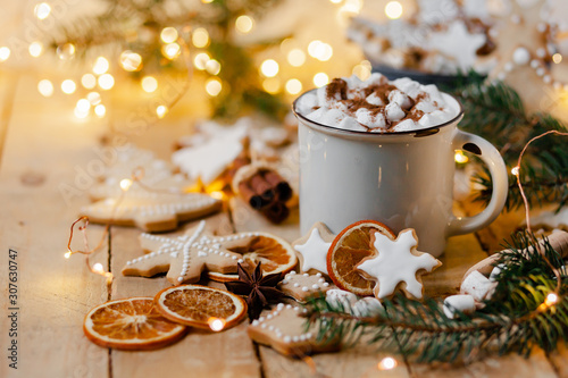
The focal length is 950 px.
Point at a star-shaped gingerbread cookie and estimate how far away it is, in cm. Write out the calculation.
Pixel: (151, 209)
Endpoints: (81, 213), (222, 204)
Apparent size = sqrt((222 - 81)^2 + (213 - 204)^2) = 141 px
Physical size ≈ 8.6 cm
Distance = focal length * physical size / apparent size = 950 * 8.6 / 141 = 57.9 cm
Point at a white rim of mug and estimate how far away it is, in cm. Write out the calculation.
Pixel: (387, 133)
Endpoints: (292, 110), (462, 115)
Apparent size = sqrt((462 - 292)^2 + (115 - 110)^2) = 170 px
Physical size ≈ 8.8 cm
Distance = focal length * physical size / apparent size = 950 * 8.8 / 170 = 49.2 cm
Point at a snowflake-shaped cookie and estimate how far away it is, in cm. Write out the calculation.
Pixel: (188, 254)
Endpoints: (126, 263), (257, 235)
Apparent size = sqrt((257 - 126)^2 + (263 - 235)^2) = 134 px
Physical size ≈ 7.3 cm
Distance = focal length * physical size / apparent size = 950 * 7.3 / 134 = 51.8 cm
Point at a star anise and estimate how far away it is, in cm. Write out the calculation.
Pixel: (256, 290)
Endpoints: (225, 283), (277, 300)
Apparent size = sqrt((277 - 225)^2 + (300 - 283)^2) = 55 px
Physical size ≈ 2.9 cm
Distance = focal length * physical size / apparent size = 950 * 2.9 / 55 = 50.1 cm
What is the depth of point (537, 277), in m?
0.473
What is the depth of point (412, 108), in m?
0.508
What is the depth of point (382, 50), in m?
0.662
